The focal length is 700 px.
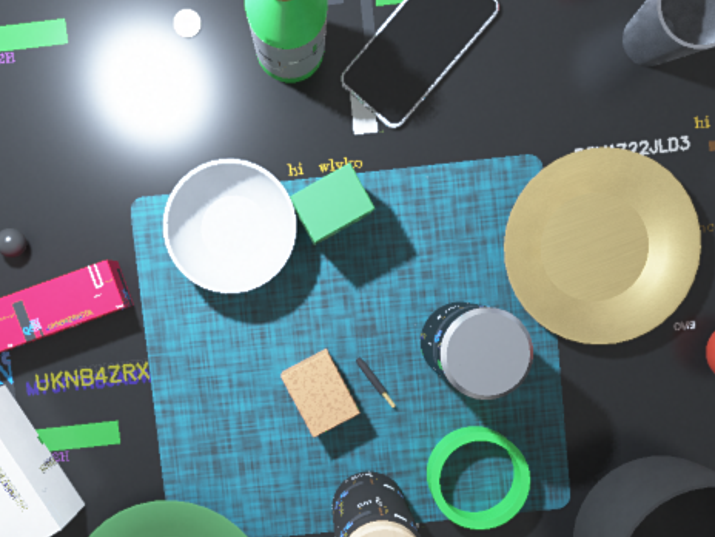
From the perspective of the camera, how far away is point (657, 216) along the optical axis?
679mm

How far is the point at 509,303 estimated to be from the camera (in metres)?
0.678

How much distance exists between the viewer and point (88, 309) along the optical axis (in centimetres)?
61.4

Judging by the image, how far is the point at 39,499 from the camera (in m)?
0.581

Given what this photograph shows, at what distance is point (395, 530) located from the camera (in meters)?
0.525

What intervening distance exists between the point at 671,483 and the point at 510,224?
0.853 ft

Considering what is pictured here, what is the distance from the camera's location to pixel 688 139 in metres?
0.691

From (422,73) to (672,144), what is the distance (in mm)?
242

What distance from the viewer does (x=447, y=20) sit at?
66.7cm

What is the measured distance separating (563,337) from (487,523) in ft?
0.611

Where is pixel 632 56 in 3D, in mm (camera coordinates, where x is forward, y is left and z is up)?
(680, -248, 191)

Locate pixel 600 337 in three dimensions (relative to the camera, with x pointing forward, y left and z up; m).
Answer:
(0.664, -0.221, -0.064)

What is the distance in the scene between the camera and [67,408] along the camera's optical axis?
2.128ft

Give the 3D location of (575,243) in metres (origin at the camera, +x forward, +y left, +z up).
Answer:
(0.678, -0.201, 0.022)

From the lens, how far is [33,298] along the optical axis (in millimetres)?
611
